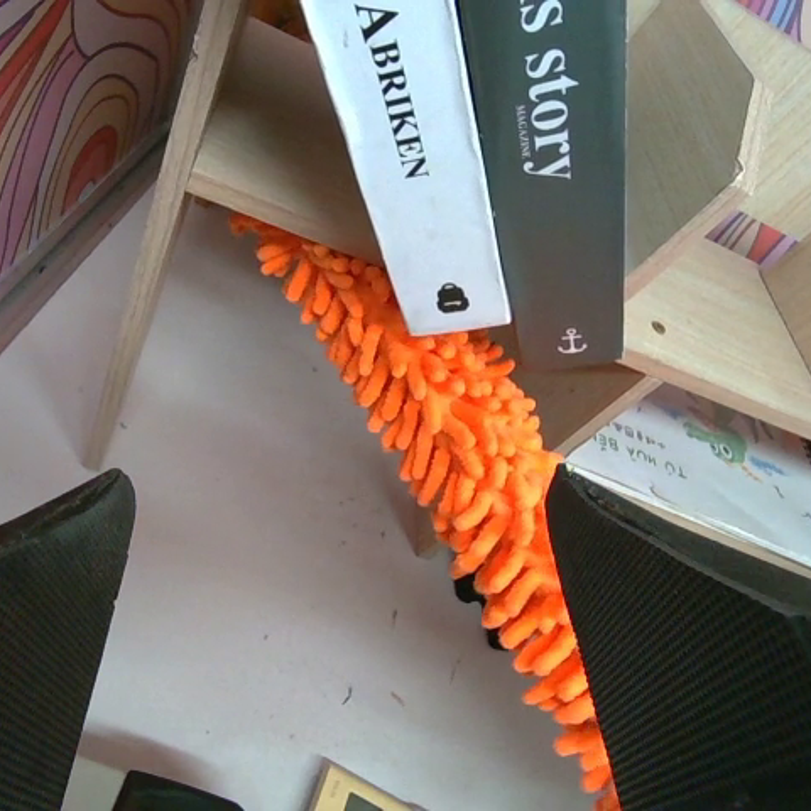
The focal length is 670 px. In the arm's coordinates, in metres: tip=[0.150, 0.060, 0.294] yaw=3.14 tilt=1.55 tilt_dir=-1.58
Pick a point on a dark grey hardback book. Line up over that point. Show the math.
Dark grey hardback book: at (546, 59)
Spot straight below the gripper: (122, 739)
Error right in the image ~ 0.029 m
Error up in the image ~ 0.098 m
Image right, in the arm's axes = (cos(yaw), sin(yaw)) = (cos(3.14), sin(3.14)) = (-1.000, 0.002)
Image up, in the arm's axes = (-sin(yaw), cos(yaw)) = (-0.002, -1.000)
Move = error right * image right + error up * image up = 0.029 * (-1.000, 0.002) + 0.098 * (-0.002, -1.000) = (-0.029, -0.098) m
Target = tip + move = (0.150, 0.060) + (-0.029, -0.098) = (0.121, -0.038) m
Distance to move = sqrt((-0.029)**2 + (-0.098)**2) = 0.102 m
Lined up before moving (within 0.02 m)? 0.102 >= 0.02, so no
